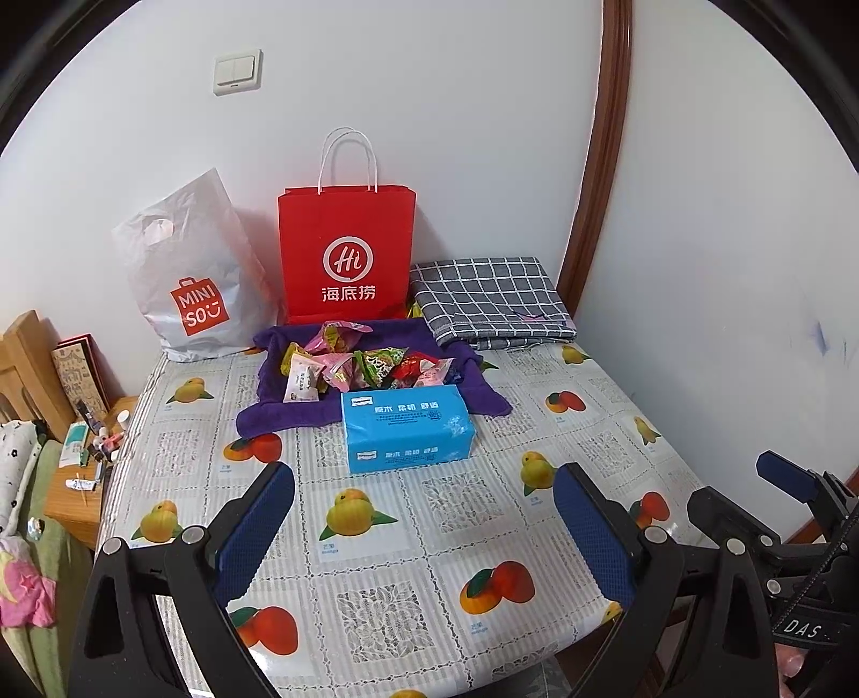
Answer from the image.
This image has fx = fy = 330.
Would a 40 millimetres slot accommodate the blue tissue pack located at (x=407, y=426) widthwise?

No

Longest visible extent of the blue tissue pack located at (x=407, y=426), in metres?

Roughly 0.15 metres.

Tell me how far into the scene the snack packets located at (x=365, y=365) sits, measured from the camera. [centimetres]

About 45 centimetres.

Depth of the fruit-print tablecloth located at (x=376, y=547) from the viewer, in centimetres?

That's 31 centimetres.

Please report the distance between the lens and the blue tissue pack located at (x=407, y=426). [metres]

0.38 metres from the camera.

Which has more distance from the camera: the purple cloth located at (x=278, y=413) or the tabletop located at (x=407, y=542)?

I think the purple cloth.

